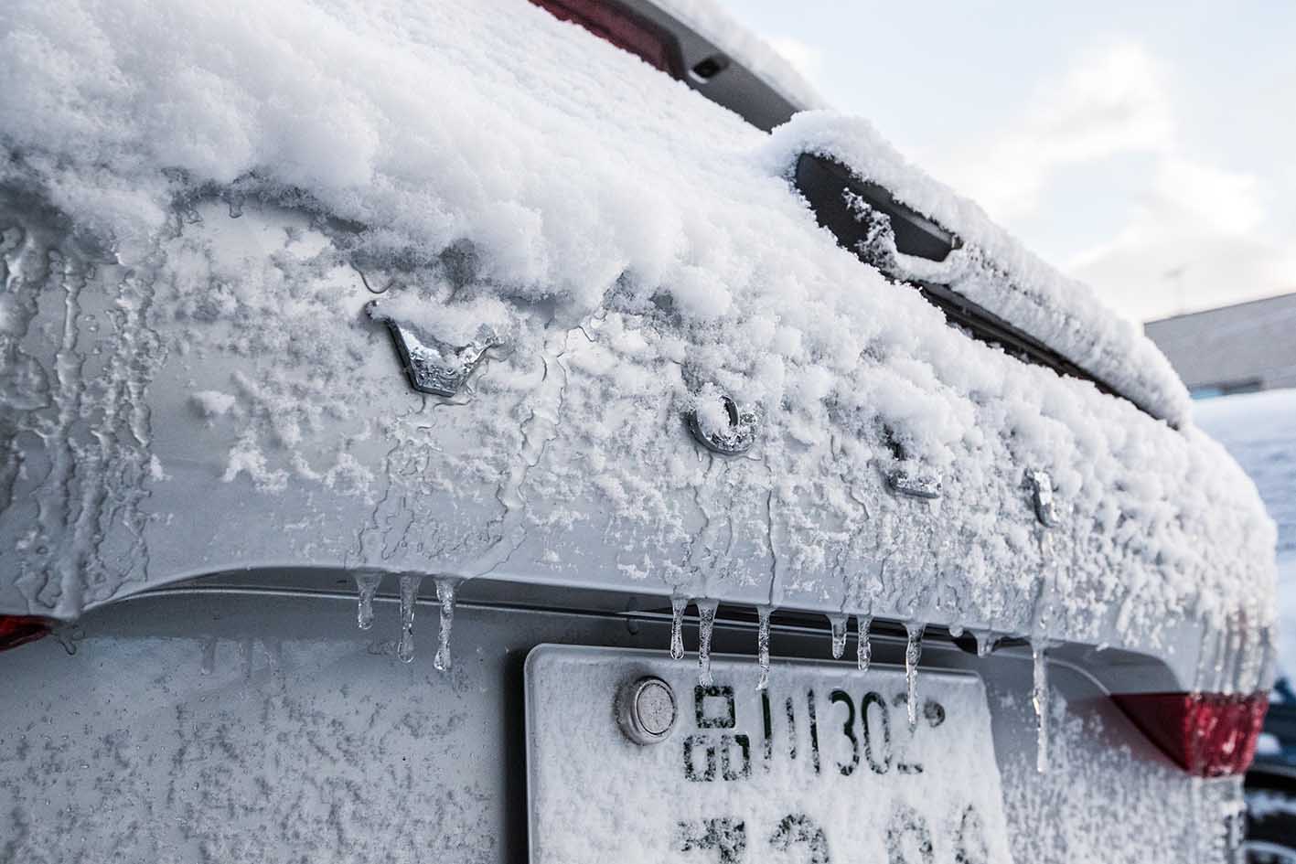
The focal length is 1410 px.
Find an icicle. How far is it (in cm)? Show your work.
Location: (1040, 704)
Opposite edges: (1038, 642), (1042, 773)
Apparent size = √((1042 - 1038)² + (773 - 642)²) = 131 px
Real size ≈ 11.3 cm
Depth = focal length × real size / apparent size = 1410 × 11.3 / 131 = 121.6 cm
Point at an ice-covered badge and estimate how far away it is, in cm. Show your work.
Location: (433, 355)
Opposite edges: (364, 307), (471, 373)
Apparent size = √((471 - 364)² + (373 - 307)²) = 126 px
Real size ≈ 7.2 cm
Depth = focal length × real size / apparent size = 1410 × 7.2 / 126 = 80.6 cm
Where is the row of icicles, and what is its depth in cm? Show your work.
Location: (702, 640)
Opposite edges: (360, 603), (1044, 681)
Apparent size = √((1044 - 360)² + (681 - 603)²) = 688 px
Real size ≈ 46.7 cm
Depth = focal length × real size / apparent size = 1410 × 46.7 / 688 = 95.7 cm
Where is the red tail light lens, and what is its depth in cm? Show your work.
Location: (1200, 728)
Opposite edges: (1116, 702), (1258, 739)
Apparent size = √((1258 - 1116)² + (739 - 702)²) = 147 px
Real size ≈ 13.7 cm
Depth = focal length × real size / apparent size = 1410 × 13.7 / 147 = 131.4 cm
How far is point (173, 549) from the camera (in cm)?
75.2
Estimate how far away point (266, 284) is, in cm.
77.4
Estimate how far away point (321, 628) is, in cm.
88.1
